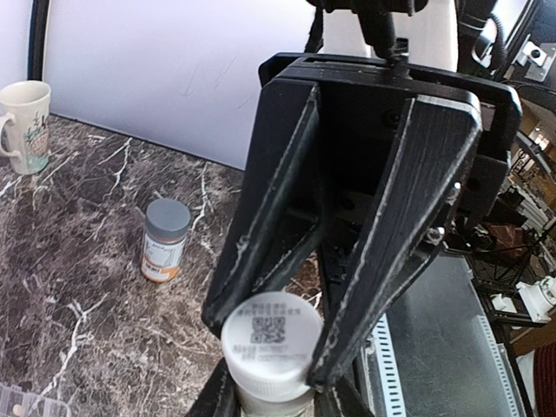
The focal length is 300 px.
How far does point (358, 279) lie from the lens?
0.204ft

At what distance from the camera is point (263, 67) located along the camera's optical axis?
0.113 meters

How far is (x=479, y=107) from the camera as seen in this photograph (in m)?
0.069

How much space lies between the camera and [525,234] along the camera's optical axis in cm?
292.1

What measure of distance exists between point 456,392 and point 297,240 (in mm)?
536

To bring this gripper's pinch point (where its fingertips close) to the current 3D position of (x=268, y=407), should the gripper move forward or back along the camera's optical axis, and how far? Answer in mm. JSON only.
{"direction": "back", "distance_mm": 24}

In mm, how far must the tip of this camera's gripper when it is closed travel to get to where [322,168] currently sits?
73

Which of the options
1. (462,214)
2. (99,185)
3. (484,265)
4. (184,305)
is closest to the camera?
(462,214)

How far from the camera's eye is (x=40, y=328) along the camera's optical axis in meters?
0.254

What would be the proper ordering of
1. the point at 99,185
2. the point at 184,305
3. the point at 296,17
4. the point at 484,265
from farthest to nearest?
the point at 484,265 → the point at 296,17 → the point at 99,185 → the point at 184,305

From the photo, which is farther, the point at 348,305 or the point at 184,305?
the point at 184,305

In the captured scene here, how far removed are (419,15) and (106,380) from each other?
0.381 metres

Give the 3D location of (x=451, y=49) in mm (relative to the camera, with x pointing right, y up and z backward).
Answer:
(61, 54, -77)

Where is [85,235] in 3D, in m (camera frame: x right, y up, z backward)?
(-0.266, -0.037, -0.371)

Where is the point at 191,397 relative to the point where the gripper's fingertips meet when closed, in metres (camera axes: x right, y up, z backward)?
(-0.091, -0.155, -0.188)

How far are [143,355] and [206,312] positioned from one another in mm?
293

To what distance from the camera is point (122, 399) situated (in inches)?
9.69

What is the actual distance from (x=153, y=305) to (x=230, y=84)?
45.5 centimetres

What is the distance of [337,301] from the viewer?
0.204 feet

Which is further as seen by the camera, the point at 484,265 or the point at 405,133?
the point at 484,265

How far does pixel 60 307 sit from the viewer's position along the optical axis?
0.285m

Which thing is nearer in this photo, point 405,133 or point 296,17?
point 405,133

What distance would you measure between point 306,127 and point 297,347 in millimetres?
60

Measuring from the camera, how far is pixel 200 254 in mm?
435

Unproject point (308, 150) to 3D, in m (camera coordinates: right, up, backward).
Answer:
(0.011, 0.018, -0.088)

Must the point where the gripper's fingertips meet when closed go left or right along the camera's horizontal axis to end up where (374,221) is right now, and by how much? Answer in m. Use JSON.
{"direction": "right", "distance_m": 0.021}

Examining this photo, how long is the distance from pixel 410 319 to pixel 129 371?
47.5cm
